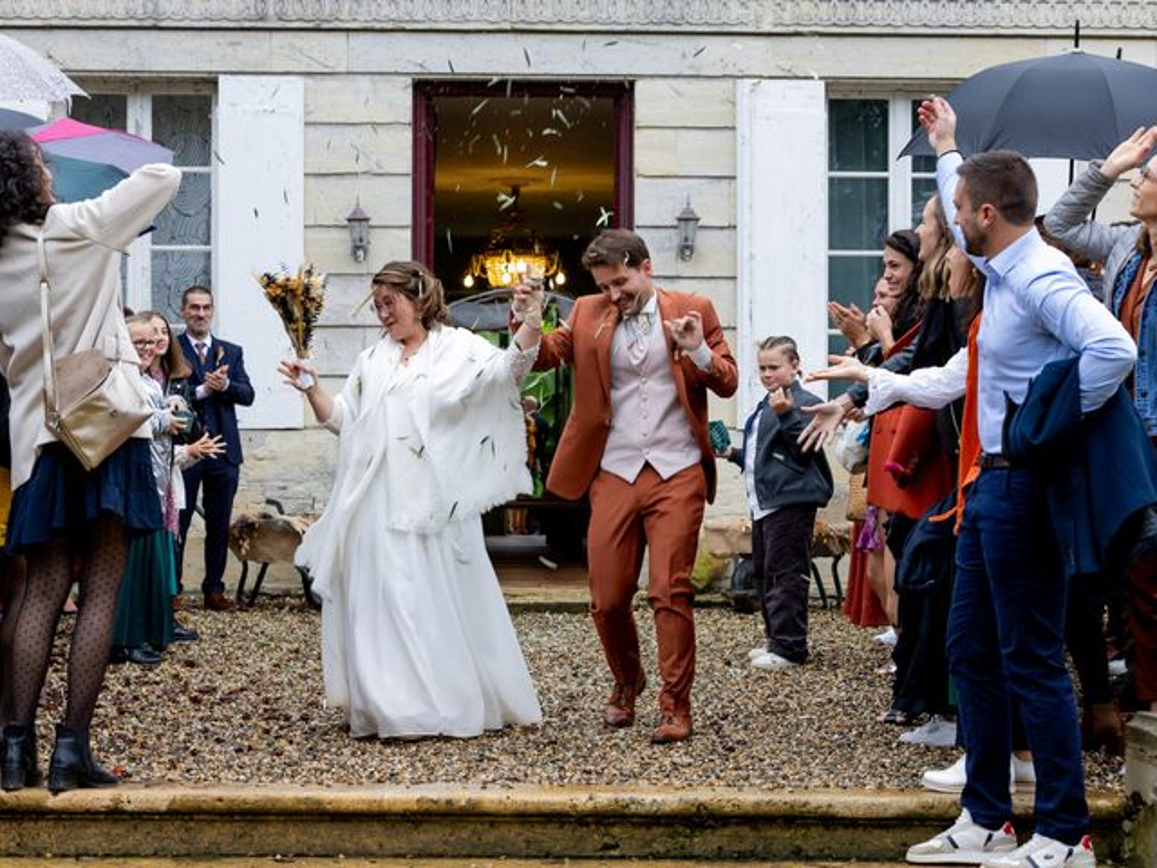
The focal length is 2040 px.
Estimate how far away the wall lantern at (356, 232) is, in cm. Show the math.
Opposite edges: (355, 204), (364, 262)
Real span ≈ 37.7 cm
Span in pixels = √((364 - 355)² + (262 - 204)²) = 59 px
Distance = focal length × real span / span in pixels = 2040 × 37.7 / 59 = 1303.5 cm
